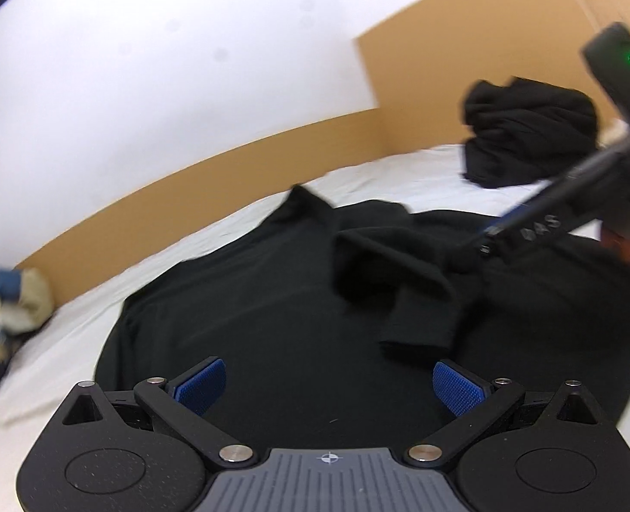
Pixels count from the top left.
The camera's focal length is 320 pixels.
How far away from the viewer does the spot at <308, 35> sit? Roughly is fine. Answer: 110 centimetres
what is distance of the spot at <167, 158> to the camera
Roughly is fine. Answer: 99 centimetres
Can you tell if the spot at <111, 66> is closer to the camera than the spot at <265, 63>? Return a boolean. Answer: True
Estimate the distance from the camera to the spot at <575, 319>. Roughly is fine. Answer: 16 centimetres
